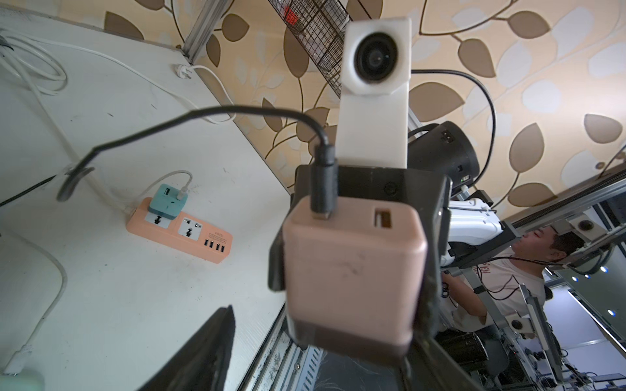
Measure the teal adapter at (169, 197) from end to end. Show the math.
Actual span ≈ 4.8 cm
Opposite edges: (161, 216), (174, 187)
Apparent span = √((174 - 161)² + (216 - 187)²) = 32 px
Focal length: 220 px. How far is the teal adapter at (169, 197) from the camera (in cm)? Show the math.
Distance = focal length · actual span / apparent span = 220 · 4.8 / 32 = 33.0 cm
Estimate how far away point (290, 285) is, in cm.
7.3
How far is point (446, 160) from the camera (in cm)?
20.0
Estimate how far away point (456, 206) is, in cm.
32.7
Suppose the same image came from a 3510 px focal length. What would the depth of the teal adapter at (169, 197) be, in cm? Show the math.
Distance = focal length · actual span / apparent span = 3510 · 4.8 / 32 = 526.5 cm
